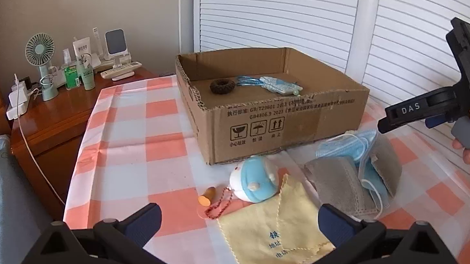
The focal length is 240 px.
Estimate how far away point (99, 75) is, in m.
0.692
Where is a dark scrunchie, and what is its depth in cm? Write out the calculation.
Position in the image: (222, 86)
Opposite edges: (210, 87), (235, 85)
Size in the image = sqrt((235 - 210)**2 + (87 - 85)**2) = 25 px
True size ~ 4.5 cm
Distance from the camera = focal length * true size / size in the image = 240 * 4.5 / 25 = 43.2 cm
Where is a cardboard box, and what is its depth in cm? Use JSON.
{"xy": [246, 121], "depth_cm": 26.6}
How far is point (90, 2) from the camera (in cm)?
65.2
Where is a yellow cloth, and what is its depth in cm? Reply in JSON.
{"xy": [254, 237], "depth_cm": 21.4}
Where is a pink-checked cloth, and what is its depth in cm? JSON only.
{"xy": [139, 152], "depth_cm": 30.4}
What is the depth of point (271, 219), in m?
0.229
